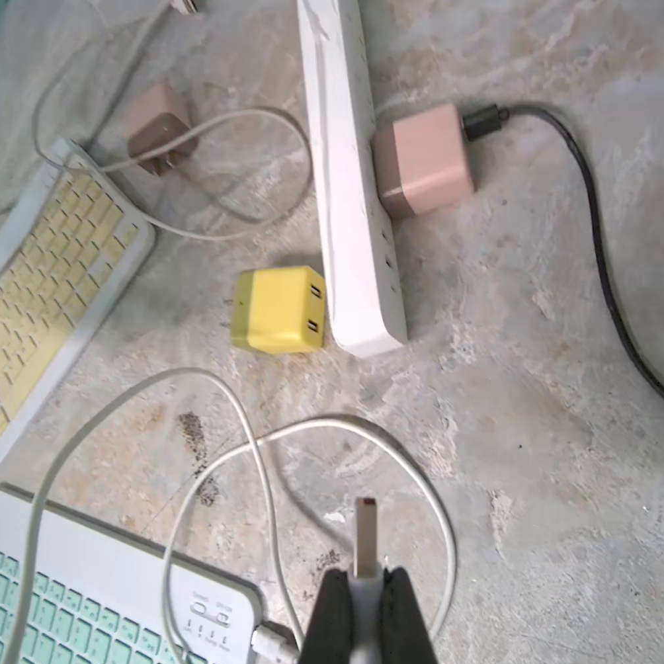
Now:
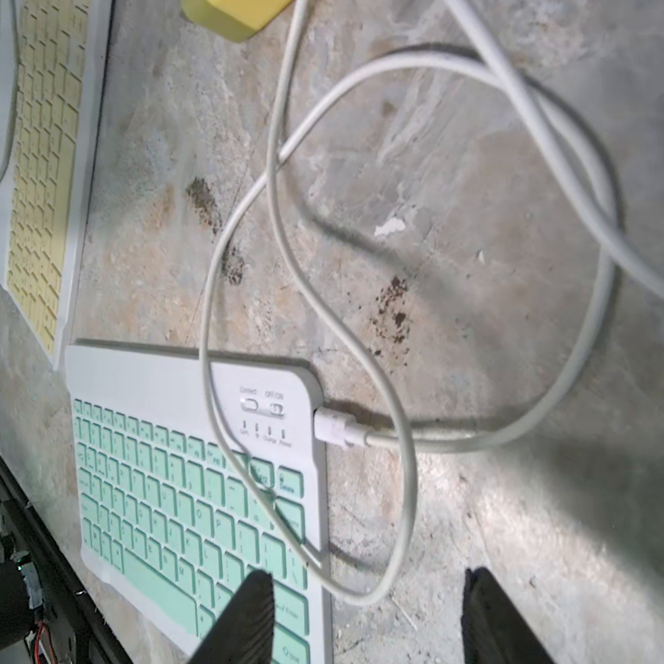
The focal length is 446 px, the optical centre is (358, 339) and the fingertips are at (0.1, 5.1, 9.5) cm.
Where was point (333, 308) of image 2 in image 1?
[284, 554]
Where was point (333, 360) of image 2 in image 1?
[276, 591]
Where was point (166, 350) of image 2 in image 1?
[121, 534]
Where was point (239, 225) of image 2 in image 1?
[222, 465]
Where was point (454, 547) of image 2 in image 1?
out of view
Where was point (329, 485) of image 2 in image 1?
out of view
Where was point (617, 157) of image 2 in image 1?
[457, 534]
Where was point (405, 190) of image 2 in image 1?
[348, 499]
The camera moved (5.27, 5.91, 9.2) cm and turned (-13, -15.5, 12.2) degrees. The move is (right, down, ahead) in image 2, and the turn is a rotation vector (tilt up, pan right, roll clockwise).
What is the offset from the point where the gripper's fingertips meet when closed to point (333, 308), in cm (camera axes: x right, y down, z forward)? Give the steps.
In image 1: (284, 554)
Lens distortion: small, but non-square pixels can throw off triangulation
Depth by eye ≈ 15.7 cm
Right of the camera = (x - centre x) · depth / focal length = (333 - 358) · 15.7 / 446 = -0.9 cm
Down from the camera = (y - centre y) · depth / focal length = (308 - 339) · 15.7 / 446 = -1.1 cm
Offset = (right, down, depth) - fingertips = (-0.9, -1.1, 15.7) - (0.1, 5.1, 9.5) = (-1.0, -6.2, 6.2) cm
Would the fingertips close on that exact spot? no
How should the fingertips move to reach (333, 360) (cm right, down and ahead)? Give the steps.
In image 1: (276, 591)
Lens distortion: small, but non-square pixels can throw off triangulation
Depth by eye ≈ 16.0 cm
Right of the camera = (x - centre x) · depth / focal length = (333 - 358) · 16.0 / 446 = -0.9 cm
Down from the camera = (y - centre y) · depth / focal length = (360 - 339) · 16.0 / 446 = 0.8 cm
Offset = (right, down, depth) - fingertips = (-0.9, 0.8, 16.0) - (0.1, 5.1, 9.5) = (-1.0, -4.3, 6.5) cm
Would the fingertips close on that exact spot? no
